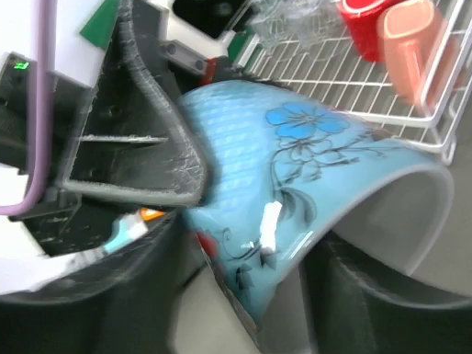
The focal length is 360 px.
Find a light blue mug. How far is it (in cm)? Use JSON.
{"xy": [303, 169], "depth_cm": 9.7}
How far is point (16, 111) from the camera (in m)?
0.217
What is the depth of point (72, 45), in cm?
63.1
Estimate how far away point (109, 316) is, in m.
0.062
